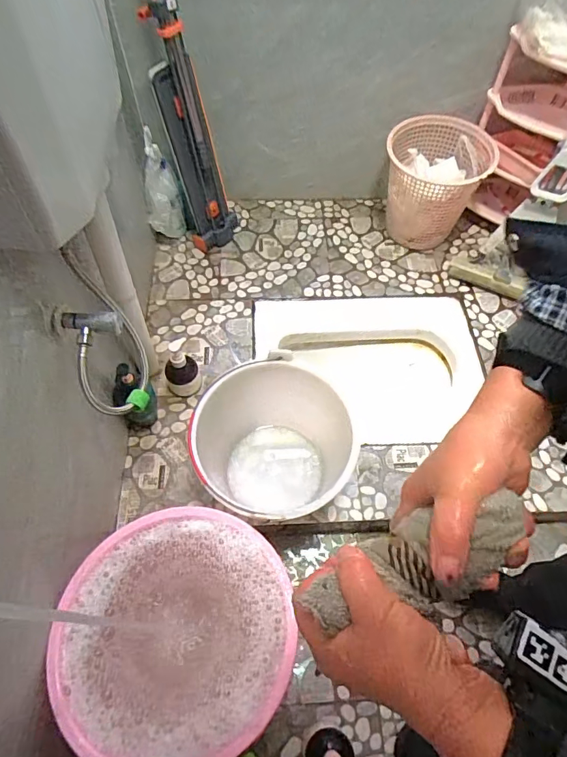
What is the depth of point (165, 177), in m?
1.101
